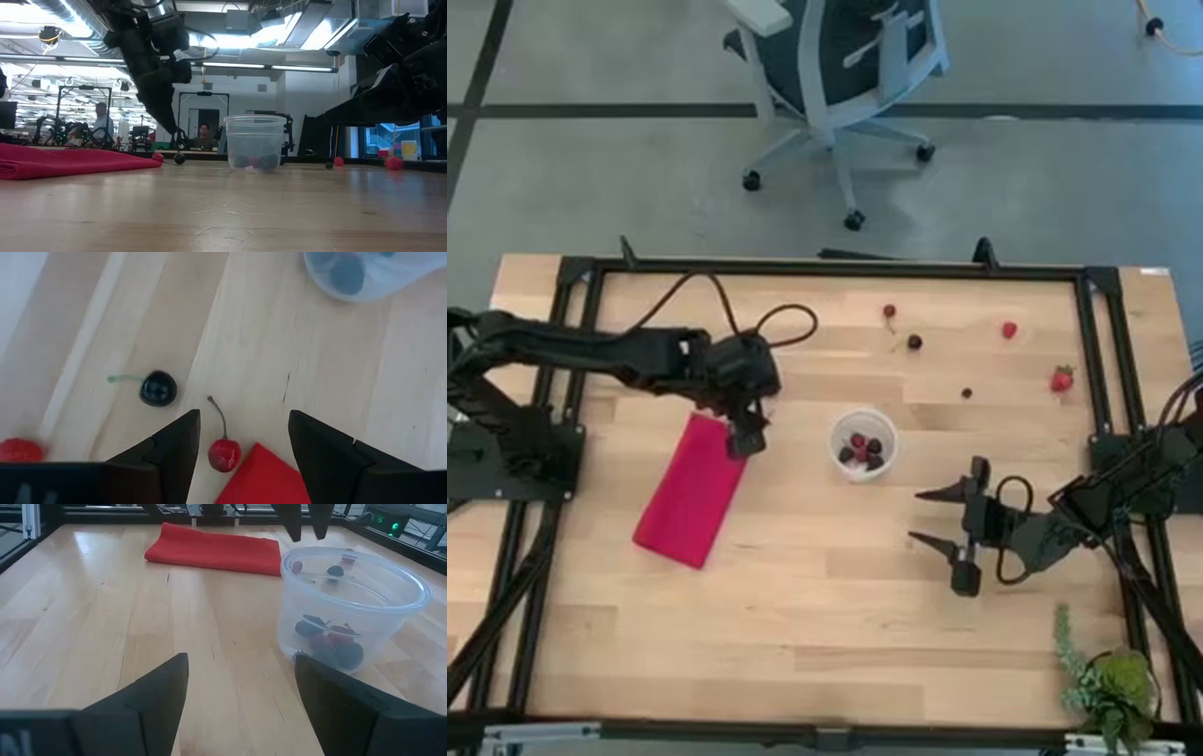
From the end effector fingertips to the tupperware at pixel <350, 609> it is 0.091 metres.
